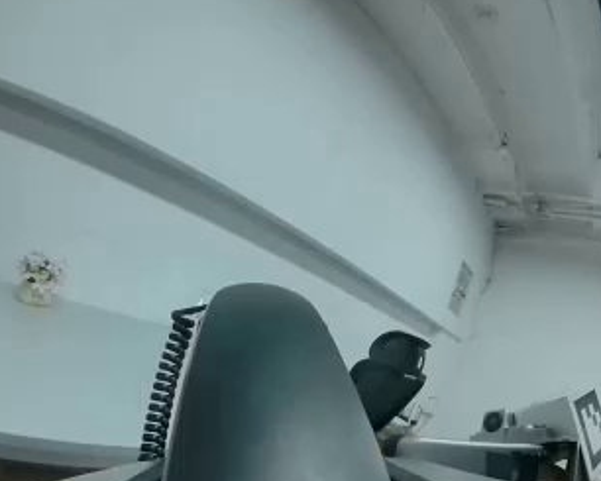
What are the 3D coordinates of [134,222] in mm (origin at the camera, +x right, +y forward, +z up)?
(-709, 1186, 102)

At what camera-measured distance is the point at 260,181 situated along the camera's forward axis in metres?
1.40

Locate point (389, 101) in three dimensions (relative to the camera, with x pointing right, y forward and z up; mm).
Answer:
(593, 1967, 938)

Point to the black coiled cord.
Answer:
(167, 385)

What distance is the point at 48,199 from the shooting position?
95.9cm

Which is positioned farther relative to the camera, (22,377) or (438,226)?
(438,226)

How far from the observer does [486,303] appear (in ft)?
10.68

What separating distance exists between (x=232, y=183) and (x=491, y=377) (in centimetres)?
328.6

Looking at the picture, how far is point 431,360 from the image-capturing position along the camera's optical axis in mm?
2827

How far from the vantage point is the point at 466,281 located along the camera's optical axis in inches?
116.79

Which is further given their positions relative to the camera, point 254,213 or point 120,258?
point 254,213

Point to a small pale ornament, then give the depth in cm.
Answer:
(40,275), 75.2 cm

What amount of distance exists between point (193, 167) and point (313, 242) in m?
0.75

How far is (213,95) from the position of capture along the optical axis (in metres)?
1.23

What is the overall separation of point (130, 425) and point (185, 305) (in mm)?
962

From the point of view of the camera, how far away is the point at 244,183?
134.9cm

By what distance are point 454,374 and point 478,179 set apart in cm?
215.8

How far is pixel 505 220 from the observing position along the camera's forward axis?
10.752 ft

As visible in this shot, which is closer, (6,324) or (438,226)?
(6,324)
